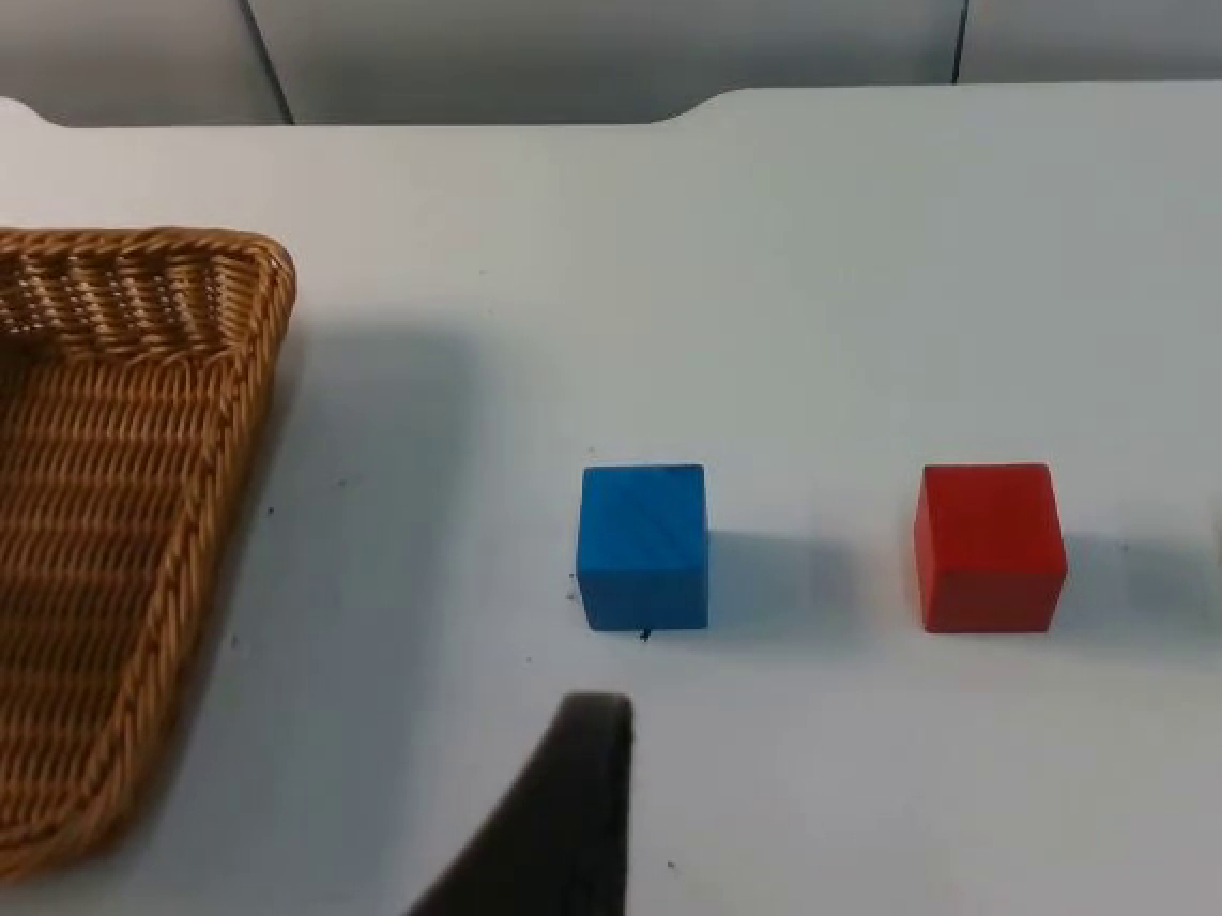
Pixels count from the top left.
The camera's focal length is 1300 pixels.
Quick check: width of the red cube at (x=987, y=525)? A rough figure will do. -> about 57 mm
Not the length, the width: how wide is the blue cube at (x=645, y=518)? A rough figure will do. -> about 49 mm
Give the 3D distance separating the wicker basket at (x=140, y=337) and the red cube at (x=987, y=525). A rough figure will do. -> about 398 mm
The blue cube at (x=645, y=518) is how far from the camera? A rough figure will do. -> about 504 mm
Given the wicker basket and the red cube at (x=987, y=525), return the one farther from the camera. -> the wicker basket
